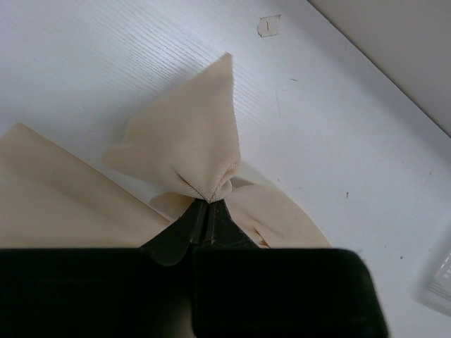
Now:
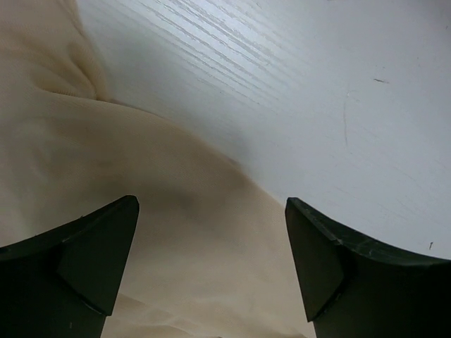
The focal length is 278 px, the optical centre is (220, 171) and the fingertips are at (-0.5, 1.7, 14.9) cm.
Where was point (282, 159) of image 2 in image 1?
[242, 123]
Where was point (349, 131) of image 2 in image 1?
[280, 107]
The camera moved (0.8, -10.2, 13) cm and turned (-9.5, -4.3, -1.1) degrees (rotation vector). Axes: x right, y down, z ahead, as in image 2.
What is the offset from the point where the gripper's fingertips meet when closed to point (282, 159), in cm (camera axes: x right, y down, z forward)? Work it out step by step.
Match in image 1: (242, 123)
Lens distortion: small
Without the rotation = (242, 123) rotated by (9.5, 4.3, 1.1) degrees = (266, 74)
Disparity in y = 74 - 159 = -85 px
Pixels from centre = 74 - 171 = -97 px
Depth = (focal length · move down - pixels from centre · move ahead) / disparity = (278 · (-10.2) - (-97) · 13) / (-85) = (-2835.6 - (-1261)) / (-85) = -1574.6 / (-85) = 18.5 cm
Right of the camera = (x - centre x) · depth / focal length = (282 - 220) · 18.5 / 278 = 4.1 cm
Down from the camera = (y - centre y) · depth / focal length = (159 - 171) · 18.5 / 278 = -0.8 cm
From the fingertips = (right, down, depth) - fingertips = (4.1, -0.8, 18.5) - (-0.5, 1.7, 14.9) = (4.6, -2.5, 3.6) cm
Between the fingers? no
